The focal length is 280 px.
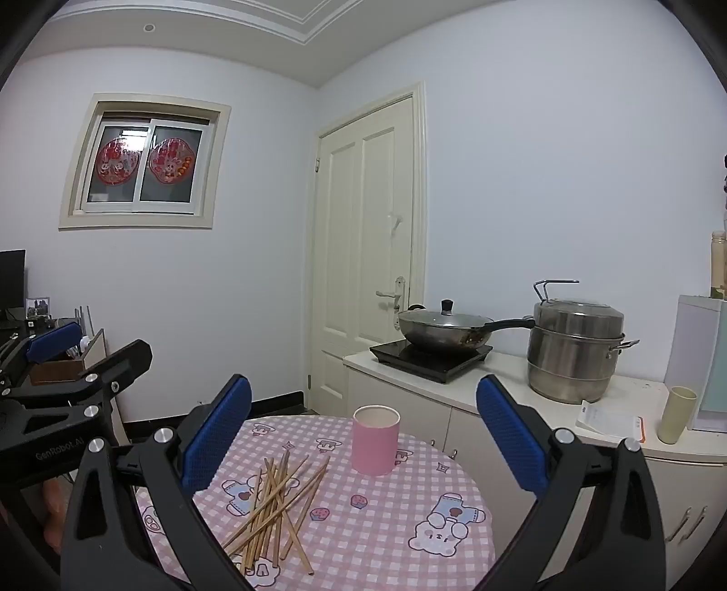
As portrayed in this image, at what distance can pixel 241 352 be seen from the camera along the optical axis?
1683 millimetres

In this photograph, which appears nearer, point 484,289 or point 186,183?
point 484,289

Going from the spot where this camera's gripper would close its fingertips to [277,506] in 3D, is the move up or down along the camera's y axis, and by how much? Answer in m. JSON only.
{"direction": "down", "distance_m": 0.276}

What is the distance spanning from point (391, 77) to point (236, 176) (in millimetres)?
1132

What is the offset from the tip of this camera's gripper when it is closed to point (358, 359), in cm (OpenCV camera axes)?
(-1.3, 16.3, 74.8)

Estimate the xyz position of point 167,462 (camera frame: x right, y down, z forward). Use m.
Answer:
(-0.052, 0.044, 0.052)

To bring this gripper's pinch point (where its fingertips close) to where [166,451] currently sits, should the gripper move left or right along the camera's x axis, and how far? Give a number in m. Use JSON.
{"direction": "left", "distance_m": 0.056}

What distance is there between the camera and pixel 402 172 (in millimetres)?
1282

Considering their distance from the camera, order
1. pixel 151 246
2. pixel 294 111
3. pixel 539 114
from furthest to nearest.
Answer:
pixel 294 111 > pixel 151 246 > pixel 539 114

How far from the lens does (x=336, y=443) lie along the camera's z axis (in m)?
0.514

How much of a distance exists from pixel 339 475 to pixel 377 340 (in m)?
1.047

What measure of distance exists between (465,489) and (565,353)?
0.383 m

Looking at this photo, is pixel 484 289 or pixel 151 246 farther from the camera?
pixel 151 246

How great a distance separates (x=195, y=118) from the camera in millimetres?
1331

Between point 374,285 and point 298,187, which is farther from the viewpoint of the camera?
point 298,187

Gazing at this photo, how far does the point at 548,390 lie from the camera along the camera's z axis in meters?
0.551

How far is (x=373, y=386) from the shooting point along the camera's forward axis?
782mm

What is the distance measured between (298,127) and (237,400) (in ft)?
7.010

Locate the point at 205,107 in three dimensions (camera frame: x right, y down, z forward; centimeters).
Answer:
(-99.4, -119.5, 127.9)

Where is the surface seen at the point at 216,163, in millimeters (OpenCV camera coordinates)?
(-899, -820, 1434)

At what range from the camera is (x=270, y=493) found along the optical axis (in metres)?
0.344

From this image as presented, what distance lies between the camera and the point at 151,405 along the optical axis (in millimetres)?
1264

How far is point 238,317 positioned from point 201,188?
2.794ft

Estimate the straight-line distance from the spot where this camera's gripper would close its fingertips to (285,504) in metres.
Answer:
0.354

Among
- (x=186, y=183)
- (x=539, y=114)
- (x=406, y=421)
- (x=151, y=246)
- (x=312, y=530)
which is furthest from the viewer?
(x=186, y=183)

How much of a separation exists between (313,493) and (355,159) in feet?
5.334

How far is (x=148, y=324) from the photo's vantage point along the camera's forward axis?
4.147ft
